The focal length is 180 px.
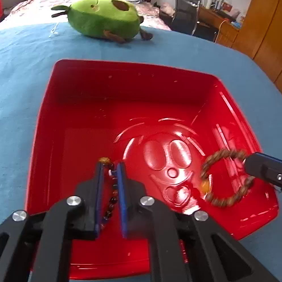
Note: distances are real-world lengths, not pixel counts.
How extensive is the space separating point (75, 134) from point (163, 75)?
0.14 metres

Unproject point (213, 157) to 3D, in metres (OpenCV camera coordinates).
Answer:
(0.087, 0.021, 0.198)

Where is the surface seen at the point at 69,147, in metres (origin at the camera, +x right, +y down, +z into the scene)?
(-0.081, 0.008, 0.189)

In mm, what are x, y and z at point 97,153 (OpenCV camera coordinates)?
(-49, 14, 195)

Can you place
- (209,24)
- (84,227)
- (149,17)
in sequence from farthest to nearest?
(209,24) → (149,17) → (84,227)

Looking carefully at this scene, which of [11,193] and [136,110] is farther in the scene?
[136,110]

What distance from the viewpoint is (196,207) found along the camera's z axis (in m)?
0.19

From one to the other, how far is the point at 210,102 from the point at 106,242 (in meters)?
0.24

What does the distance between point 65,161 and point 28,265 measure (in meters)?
0.14

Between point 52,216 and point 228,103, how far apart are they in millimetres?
251

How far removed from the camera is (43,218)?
6.9 centimetres

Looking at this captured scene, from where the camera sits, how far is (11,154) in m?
0.16

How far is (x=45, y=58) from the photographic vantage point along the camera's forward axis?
0.27m

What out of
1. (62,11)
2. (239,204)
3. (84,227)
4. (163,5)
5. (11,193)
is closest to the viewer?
(84,227)

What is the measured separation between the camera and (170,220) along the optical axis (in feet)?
0.23

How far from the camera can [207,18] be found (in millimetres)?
1848

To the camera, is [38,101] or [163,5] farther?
[163,5]

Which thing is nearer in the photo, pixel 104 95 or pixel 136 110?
pixel 104 95

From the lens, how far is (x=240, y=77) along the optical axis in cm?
42.8

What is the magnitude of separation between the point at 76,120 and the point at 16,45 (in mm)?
280

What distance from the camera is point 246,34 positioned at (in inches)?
55.78

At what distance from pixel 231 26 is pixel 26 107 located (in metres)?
2.29

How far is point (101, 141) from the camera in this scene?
205mm
